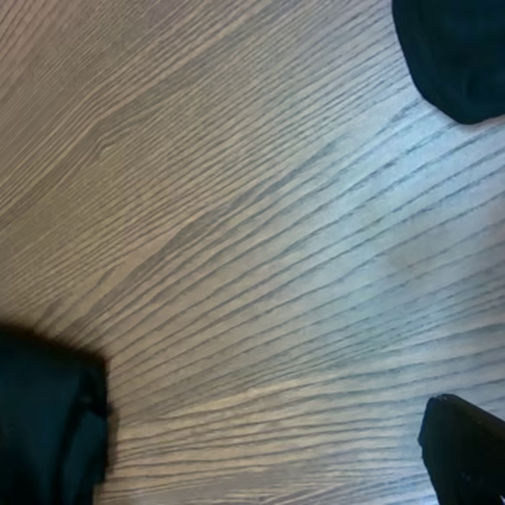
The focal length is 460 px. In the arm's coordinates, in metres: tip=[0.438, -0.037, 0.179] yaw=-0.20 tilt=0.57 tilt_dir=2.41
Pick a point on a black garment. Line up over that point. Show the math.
Black garment: at (498, 54)
Going straight down, the gripper lands at: (371, 268)
Gap right in the image ≈ 0.052 m
Gap up in the image ≈ 0.102 m
Image right, in the arm's axes = (cos(yaw), sin(yaw)) = (cos(-0.20), sin(-0.20)) = (0.980, -0.199)
Image up, in the arm's axes = (-sin(yaw), cos(yaw)) = (0.199, 0.980)
Move = gap right × image right + gap up × image up = 0.052 × (0.980, -0.199) + 0.102 × (0.199, 0.980) = (0.071, 0.090) m
Goal = tip + move = (0.438, -0.037) + (0.071, 0.090) = (0.509, 0.053) m
Length of the move = √(0.071² + 0.090²) = 0.115 m
Already lined up (within 0.02 m)? 0.115 ≥ 0.02, so no
